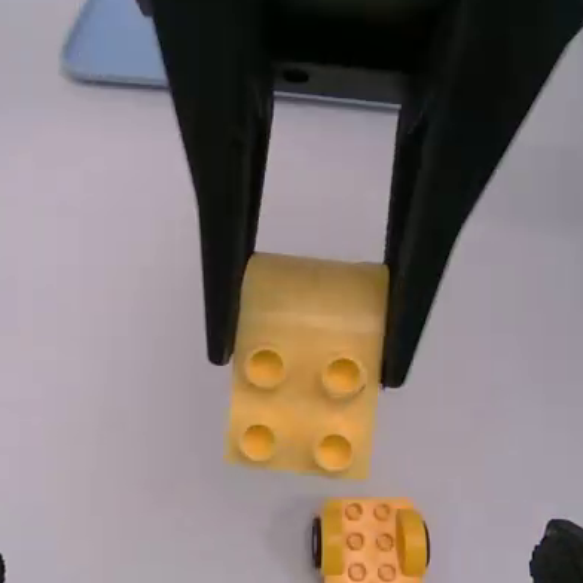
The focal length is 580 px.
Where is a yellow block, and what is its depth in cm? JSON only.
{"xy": [311, 327], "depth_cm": 12.3}
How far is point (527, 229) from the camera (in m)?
0.447
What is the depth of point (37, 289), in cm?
42.4
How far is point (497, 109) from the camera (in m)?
0.099
